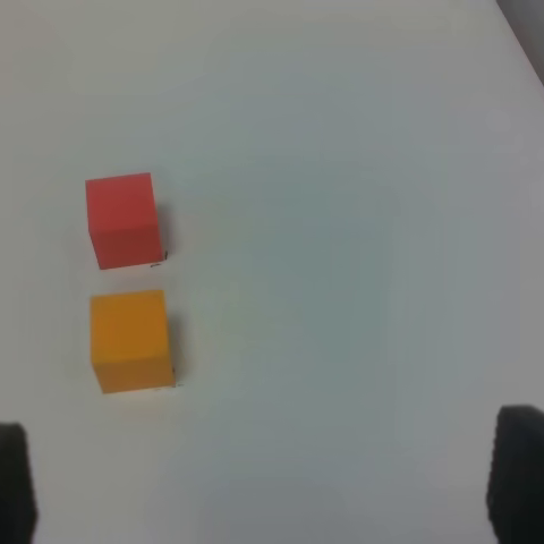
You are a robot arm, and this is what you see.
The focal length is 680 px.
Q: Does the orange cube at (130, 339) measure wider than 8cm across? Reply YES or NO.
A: NO
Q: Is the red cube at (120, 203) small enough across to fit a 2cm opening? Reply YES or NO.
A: NO
